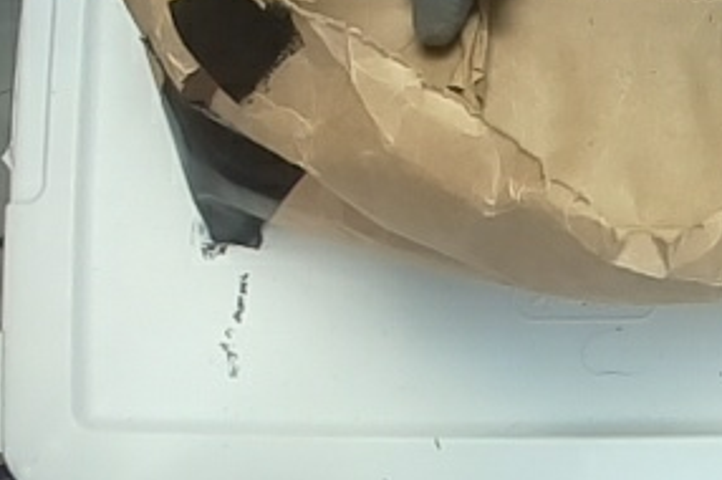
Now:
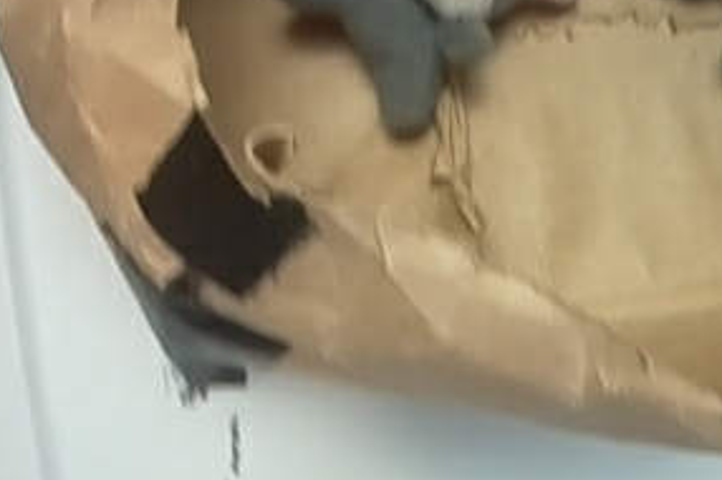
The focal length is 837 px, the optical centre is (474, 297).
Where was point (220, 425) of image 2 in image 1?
[232, 278]
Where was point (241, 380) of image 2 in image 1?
[256, 242]
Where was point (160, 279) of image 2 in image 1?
[179, 79]
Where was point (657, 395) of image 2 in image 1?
[550, 205]
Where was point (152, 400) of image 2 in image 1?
[178, 247]
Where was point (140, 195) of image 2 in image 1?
[172, 5]
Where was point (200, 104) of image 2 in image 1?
out of view
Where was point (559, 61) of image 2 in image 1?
[583, 8]
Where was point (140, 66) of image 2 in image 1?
out of view
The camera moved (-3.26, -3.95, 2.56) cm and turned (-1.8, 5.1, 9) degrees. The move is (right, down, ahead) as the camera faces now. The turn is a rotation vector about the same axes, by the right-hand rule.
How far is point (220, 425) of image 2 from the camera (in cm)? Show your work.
In image 1: (232, 278)
Lens distortion: small
Corrected for the turn = (232, 278) rotated by (1.8, -5.1, -9) degrees = (147, 296)
Shift in y = 296 - 425 = -129 px
Pixels from centre = 296 - 297 = -1 px
Depth = (focal length × move down - pixels from centre × move ahead) / shift = (837 × (-3.95) - (-1) × 2.56) / (-129) = (-3306.15 - (-2.56)) / (-129) = -3303.59 / (-129) = 25.6 cm
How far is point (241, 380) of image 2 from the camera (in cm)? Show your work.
In image 1: (256, 242)
Lens distortion: small
Corrected for the turn = (256, 242) rotated by (1.8, -5.1, -9) degrees = (166, 256)
Shift in y = 256 - 380 = -124 px
Pixels from centre = 256 - 297 = -41 px
Depth = (focal length × move down - pixels from centre × move ahead) / shift = (837 × (-3.95) - (-41) × 2.56) / (-124) = (-3306.15 - (-104.96)) / (-124) = -3201.19 / (-124) = 25.8 cm
